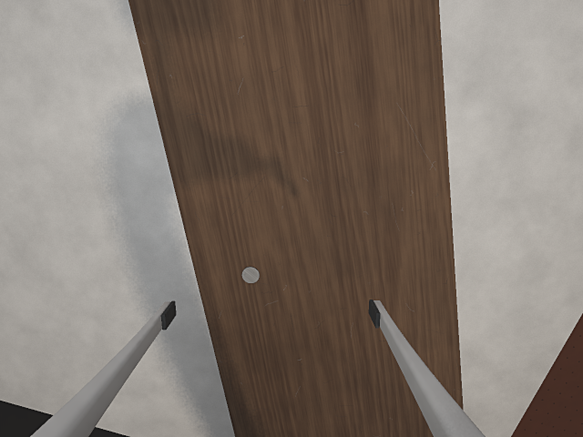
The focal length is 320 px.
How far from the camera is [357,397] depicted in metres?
0.389

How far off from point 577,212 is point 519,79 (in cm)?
15.2

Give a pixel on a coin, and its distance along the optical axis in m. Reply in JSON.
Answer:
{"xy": [250, 274], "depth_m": 0.355}

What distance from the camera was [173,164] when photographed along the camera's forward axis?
1.092ft

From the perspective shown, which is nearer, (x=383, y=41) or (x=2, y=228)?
(x=383, y=41)

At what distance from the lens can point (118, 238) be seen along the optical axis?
354 millimetres

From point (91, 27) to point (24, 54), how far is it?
74 millimetres

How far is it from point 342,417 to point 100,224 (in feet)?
1.195

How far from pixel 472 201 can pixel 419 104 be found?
0.116 metres

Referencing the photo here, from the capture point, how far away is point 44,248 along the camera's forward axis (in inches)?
14.10

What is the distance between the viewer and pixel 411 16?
298mm

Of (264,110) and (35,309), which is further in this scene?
(35,309)

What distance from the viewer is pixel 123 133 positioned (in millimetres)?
329

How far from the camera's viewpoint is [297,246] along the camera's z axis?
13.74 inches

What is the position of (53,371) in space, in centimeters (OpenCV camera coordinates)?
(-29.2, 18.8, 39.3)

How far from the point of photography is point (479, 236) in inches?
13.53

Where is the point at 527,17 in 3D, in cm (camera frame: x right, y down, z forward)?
(21.9, -18.6, 29.7)

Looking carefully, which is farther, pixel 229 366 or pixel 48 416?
pixel 48 416
